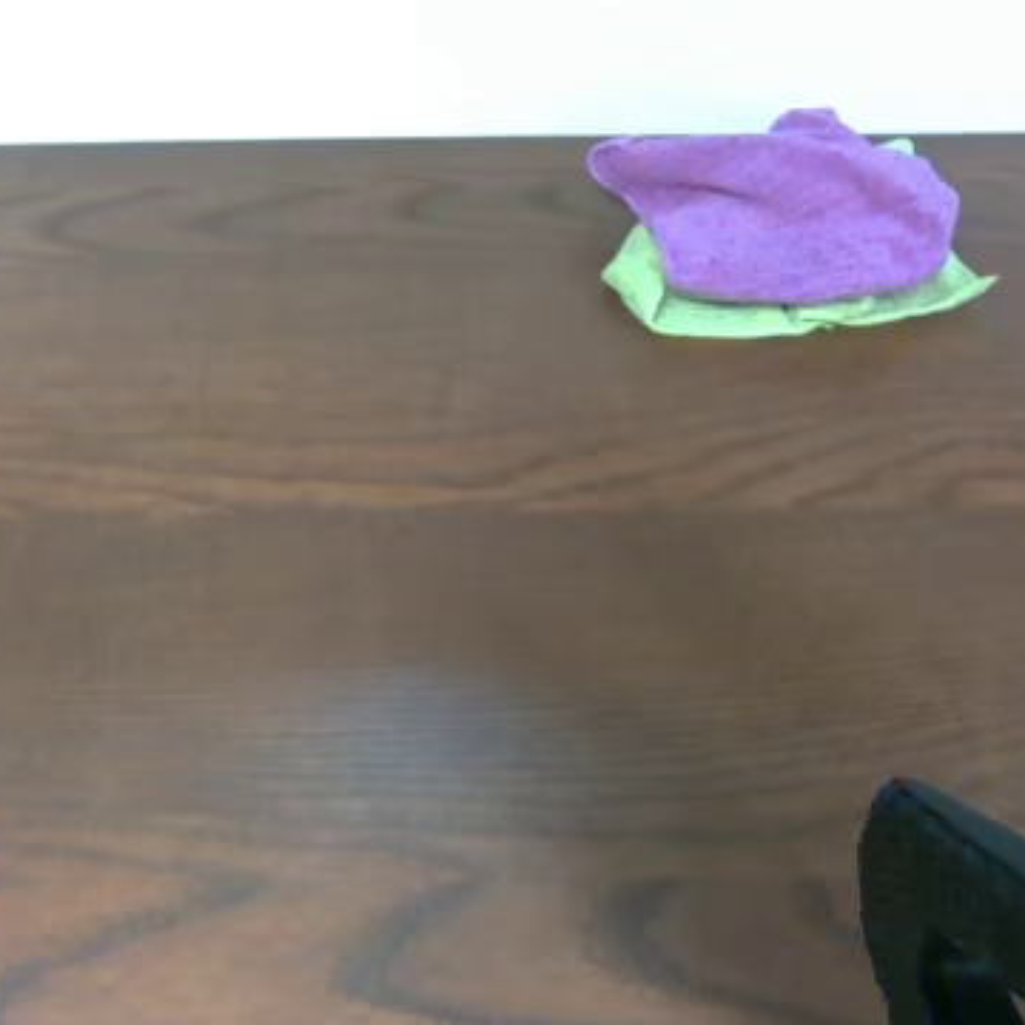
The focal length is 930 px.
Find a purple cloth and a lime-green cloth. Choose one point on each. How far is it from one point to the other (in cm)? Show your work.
Purple cloth: at (798, 214), depth ≈ 54.3 cm
Lime-green cloth: at (679, 314), depth ≈ 54.3 cm
Difference across the image ≈ 9.3 cm
Depth difference = 54.3 − 54.3 = 0.0 cm
Straight-line distance = √(difference across the image² + depth difference²) = √(9.3² + 0.0²) = 9.3 cm
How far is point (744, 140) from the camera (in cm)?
55.5
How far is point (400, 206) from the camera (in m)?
0.62
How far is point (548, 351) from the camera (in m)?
0.53
